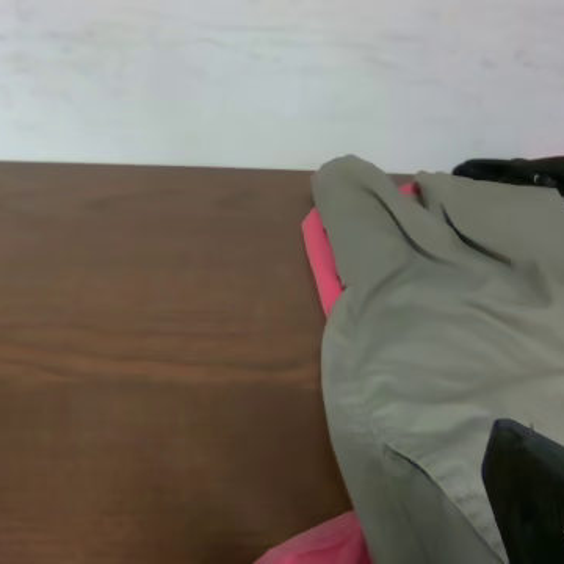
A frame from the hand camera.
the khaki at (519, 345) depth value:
319 mm.
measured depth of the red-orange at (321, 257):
426 mm.
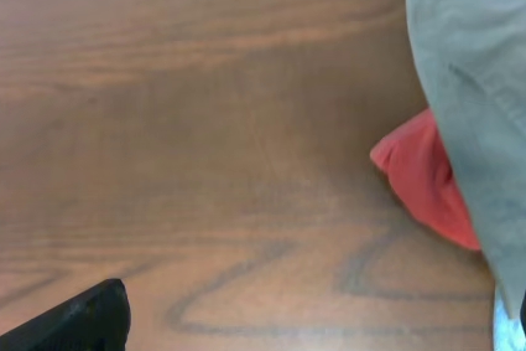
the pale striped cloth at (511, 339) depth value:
255 mm.
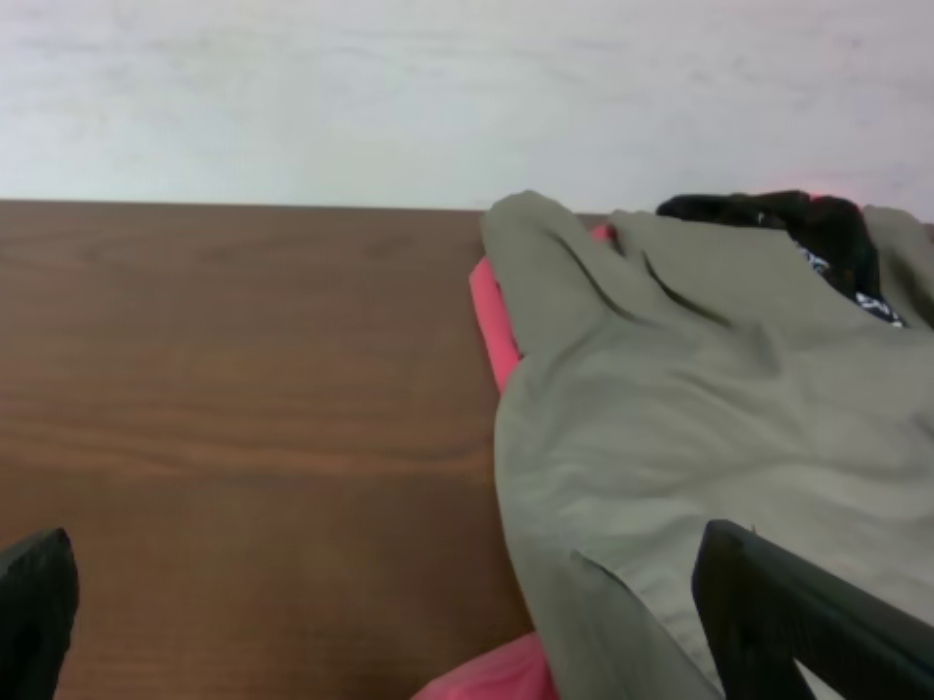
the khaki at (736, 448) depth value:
308 mm.
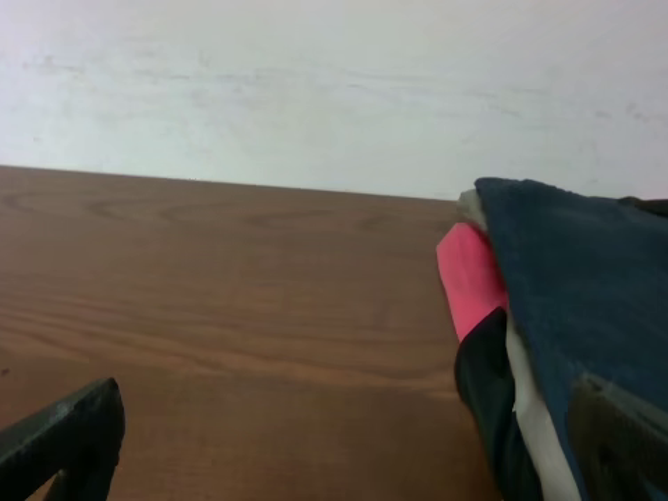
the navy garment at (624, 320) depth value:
334 mm.
